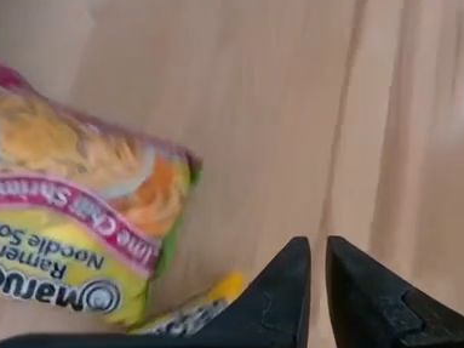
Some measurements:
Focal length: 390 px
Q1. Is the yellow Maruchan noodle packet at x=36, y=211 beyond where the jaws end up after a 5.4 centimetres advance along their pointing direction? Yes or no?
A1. Yes.

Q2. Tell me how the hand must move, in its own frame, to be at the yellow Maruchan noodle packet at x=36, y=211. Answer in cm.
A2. Left 13.9 centimetres, down 2.3 centimetres and forward 8.9 centimetres.

